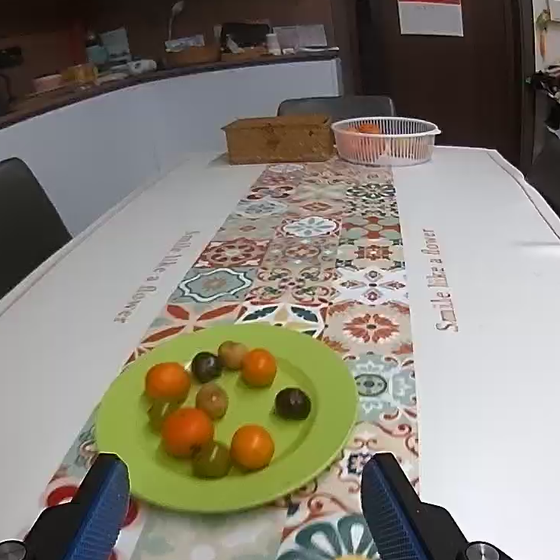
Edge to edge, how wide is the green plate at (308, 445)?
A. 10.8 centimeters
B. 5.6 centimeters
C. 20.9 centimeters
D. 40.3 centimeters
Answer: C
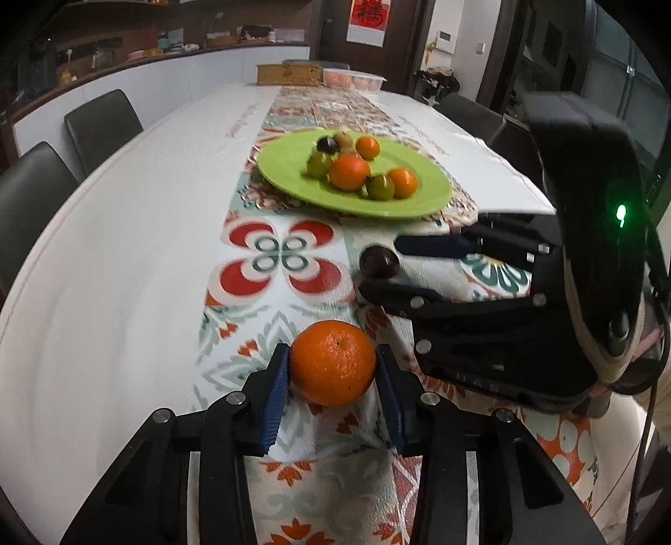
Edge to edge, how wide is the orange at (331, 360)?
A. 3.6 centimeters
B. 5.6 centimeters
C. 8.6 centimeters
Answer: A
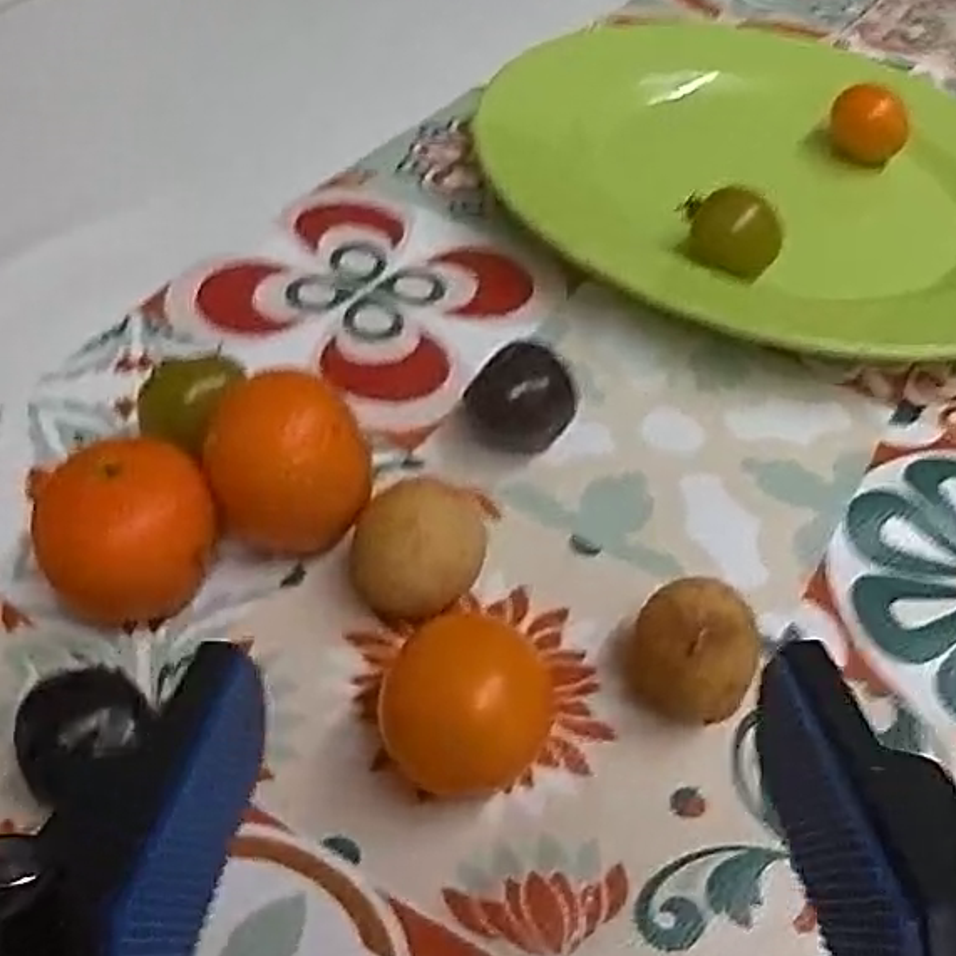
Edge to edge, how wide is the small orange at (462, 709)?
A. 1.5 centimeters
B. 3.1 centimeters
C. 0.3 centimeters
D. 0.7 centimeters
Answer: B
